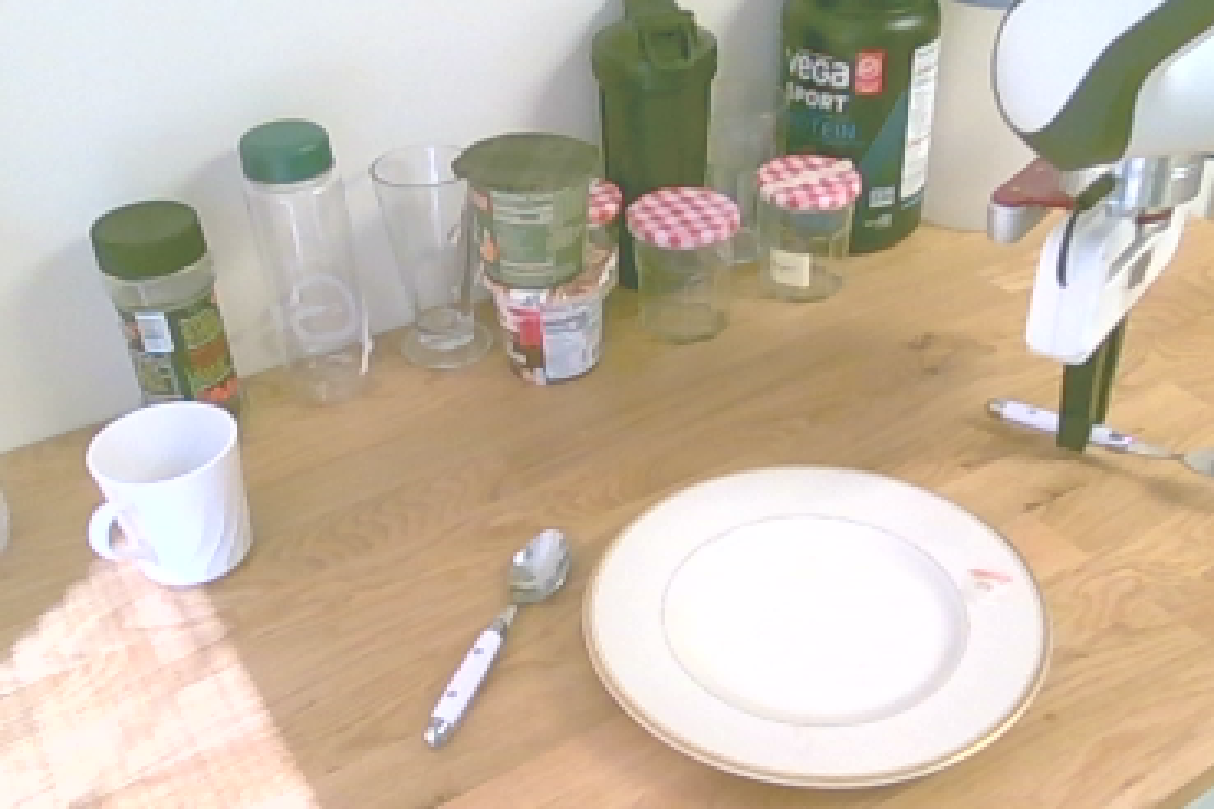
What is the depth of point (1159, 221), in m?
0.760
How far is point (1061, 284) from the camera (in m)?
0.721
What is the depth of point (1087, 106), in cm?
59.5
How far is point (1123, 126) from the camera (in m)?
0.605
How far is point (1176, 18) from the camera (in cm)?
53.7
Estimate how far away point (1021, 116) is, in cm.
62.8
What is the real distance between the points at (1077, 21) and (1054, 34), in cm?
1.4
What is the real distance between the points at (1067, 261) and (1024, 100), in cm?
12.1
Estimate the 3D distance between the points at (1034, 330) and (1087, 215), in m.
0.069
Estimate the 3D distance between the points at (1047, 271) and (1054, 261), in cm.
1.2
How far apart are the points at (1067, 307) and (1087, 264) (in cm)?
2.6
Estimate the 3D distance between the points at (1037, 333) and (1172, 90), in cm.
17.2
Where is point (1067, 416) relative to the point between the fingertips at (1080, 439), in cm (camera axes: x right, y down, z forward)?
-1.5, -1.4, -2.0
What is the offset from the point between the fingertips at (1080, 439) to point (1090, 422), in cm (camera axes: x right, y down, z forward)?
-0.2, -1.0, -2.7
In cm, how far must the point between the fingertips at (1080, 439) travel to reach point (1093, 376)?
6.3
